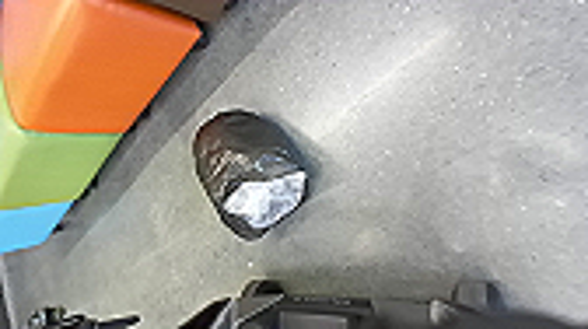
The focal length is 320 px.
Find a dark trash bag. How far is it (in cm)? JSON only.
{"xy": [239, 159], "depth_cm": 79.1}
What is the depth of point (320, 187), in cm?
89.1
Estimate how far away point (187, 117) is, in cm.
120.8
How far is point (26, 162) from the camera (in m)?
1.15
